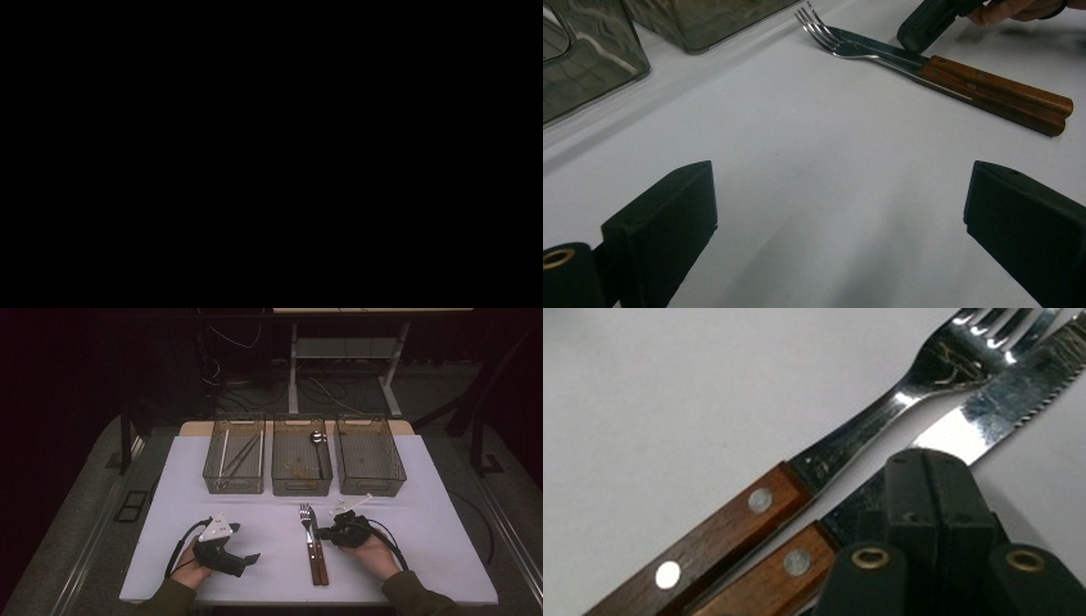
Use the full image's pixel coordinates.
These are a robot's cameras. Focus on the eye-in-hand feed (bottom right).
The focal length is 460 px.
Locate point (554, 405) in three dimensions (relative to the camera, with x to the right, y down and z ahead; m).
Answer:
(-0.082, -0.018, 0.157)

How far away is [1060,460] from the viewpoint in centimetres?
10.5

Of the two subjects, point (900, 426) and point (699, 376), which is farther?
point (699, 376)

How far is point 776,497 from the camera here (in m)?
0.116

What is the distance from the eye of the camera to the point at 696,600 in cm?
11.1

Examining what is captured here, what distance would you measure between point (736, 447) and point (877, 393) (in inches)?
1.67

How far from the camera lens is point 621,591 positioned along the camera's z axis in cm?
11.2

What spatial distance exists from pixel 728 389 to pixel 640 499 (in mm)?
40

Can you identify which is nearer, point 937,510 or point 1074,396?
point 937,510

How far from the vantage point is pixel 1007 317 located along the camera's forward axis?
0.124 meters

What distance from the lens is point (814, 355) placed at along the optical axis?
138mm

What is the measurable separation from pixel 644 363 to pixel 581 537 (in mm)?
57

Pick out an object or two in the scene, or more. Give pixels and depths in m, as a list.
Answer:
- fork [925, 372]: 0.125 m
- knife [1020, 393]: 0.114 m

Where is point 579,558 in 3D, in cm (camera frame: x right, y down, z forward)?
(-6.2, 2.6, 13.1)

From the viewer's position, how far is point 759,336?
147mm

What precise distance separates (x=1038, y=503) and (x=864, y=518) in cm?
4.6

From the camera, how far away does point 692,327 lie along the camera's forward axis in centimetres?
15.6

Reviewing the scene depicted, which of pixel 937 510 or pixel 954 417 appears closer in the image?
pixel 937 510
